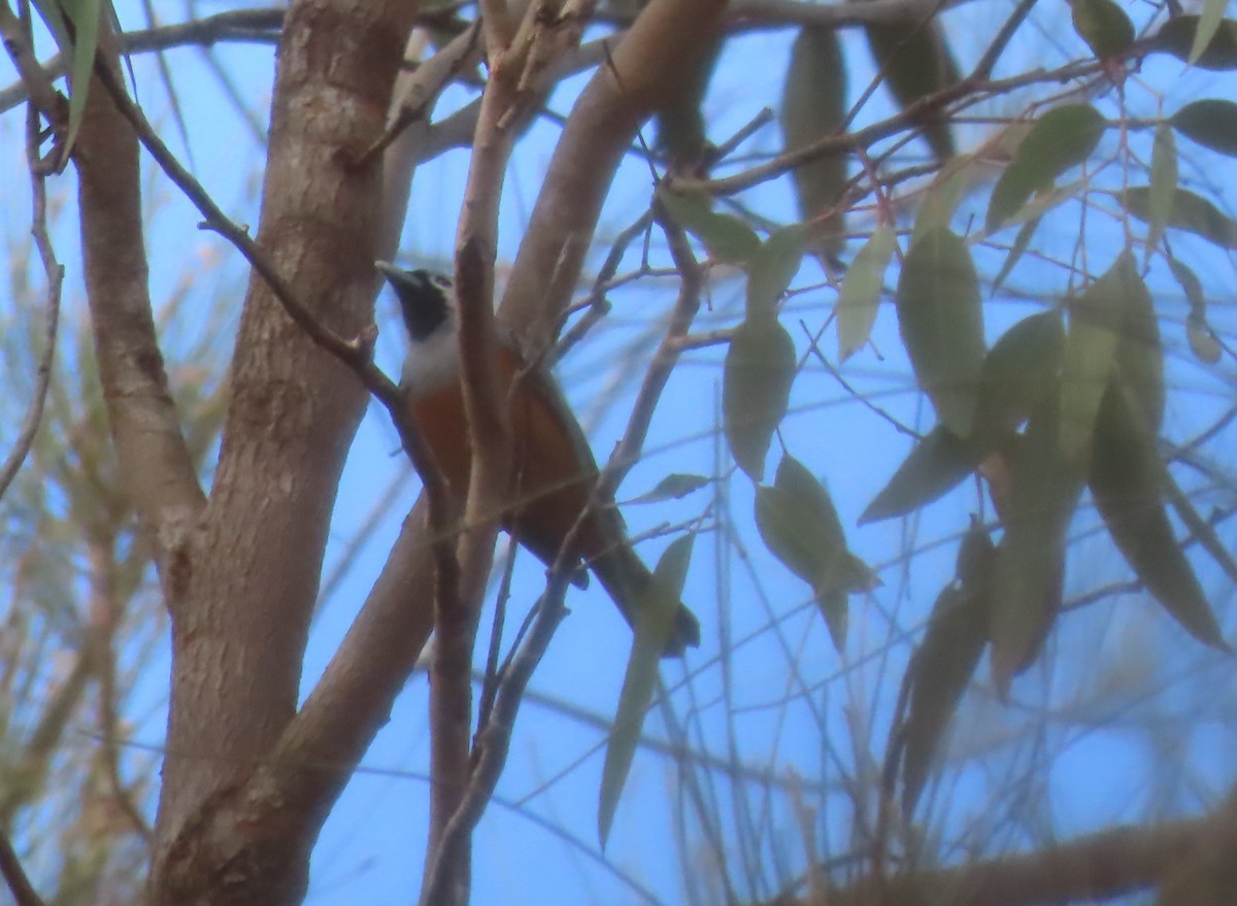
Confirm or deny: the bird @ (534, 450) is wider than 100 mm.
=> no
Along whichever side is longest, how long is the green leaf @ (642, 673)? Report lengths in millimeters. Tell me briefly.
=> 100 mm, roughly.
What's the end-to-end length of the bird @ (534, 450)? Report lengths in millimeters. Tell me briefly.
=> I'd guess 202 mm.
